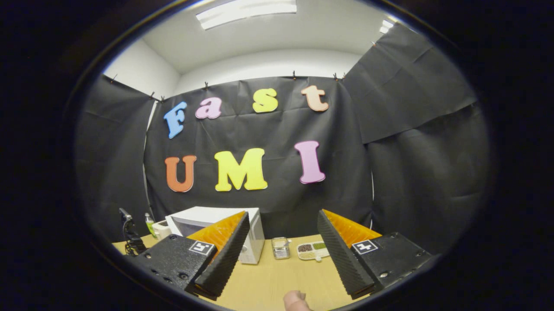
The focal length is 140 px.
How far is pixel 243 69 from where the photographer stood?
1.435 m

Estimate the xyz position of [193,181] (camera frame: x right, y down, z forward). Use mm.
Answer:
(-608, 186, 849)

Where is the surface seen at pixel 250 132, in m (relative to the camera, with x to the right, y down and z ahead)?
(-0.194, -0.206, 0.946)

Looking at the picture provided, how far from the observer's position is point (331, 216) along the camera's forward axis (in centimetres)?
12.8

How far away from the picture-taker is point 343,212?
33.08 inches

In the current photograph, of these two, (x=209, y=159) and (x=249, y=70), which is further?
(x=249, y=70)

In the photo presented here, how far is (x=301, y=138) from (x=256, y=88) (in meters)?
0.603

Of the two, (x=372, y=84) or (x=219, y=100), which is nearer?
(x=372, y=84)

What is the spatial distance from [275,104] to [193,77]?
163.5 cm

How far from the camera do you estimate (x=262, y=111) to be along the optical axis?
0.973 m

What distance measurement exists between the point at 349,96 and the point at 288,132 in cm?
66.4

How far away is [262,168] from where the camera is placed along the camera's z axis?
0.900 m

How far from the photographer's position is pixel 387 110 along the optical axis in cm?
60.4

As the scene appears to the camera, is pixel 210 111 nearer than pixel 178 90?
Yes

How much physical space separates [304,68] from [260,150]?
1.367m

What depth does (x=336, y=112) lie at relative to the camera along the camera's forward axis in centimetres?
94.5

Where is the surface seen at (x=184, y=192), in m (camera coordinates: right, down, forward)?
(-0.691, 0.281, 0.822)

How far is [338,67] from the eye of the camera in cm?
140.4

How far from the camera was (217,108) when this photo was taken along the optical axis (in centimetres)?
96.4

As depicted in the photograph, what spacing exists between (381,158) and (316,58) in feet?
5.723

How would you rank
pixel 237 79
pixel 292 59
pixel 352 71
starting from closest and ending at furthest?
pixel 352 71, pixel 237 79, pixel 292 59

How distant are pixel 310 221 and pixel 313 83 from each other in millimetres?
1251

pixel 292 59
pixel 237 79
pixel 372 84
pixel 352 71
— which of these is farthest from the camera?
pixel 292 59
